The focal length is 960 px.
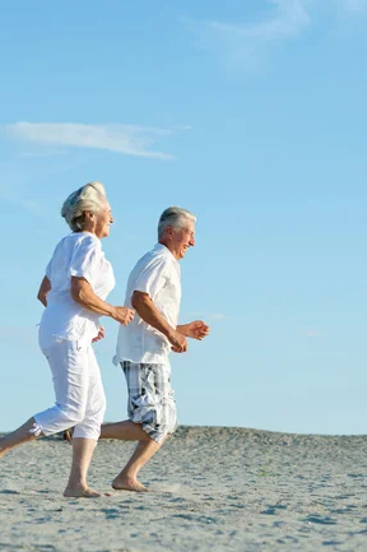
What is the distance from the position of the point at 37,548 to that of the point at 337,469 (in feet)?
31.9

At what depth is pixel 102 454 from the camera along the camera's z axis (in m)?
16.6

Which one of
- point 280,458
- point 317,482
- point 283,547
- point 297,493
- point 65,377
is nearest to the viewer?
point 283,547

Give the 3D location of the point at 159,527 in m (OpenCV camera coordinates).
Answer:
(-0.13, 1.35, 5.16)

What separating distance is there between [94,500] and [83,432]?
0.46 meters

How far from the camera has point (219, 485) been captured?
30.6 feet

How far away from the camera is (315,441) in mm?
19057

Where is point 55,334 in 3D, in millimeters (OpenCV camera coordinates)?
(-845, 387, 6334)

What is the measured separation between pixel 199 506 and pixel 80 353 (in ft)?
4.24

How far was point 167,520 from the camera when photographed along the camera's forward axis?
5.48 metres

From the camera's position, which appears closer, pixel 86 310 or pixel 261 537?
pixel 261 537

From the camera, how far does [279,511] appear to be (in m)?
6.20

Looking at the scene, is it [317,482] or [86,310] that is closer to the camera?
[86,310]

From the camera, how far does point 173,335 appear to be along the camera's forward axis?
6709mm

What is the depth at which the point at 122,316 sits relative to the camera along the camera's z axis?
20.9ft

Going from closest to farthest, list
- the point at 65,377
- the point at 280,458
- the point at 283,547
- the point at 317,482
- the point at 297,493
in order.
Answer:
the point at 283,547 < the point at 65,377 < the point at 297,493 < the point at 317,482 < the point at 280,458

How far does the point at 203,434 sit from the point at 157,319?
41.7ft

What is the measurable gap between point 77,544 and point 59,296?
2302mm

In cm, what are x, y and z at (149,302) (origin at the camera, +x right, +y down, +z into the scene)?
(-24, 19, 669)

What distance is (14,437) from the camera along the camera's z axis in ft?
20.6

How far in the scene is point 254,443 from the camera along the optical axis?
60.8ft

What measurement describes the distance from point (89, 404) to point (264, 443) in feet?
40.8

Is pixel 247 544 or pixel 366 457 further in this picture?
pixel 366 457
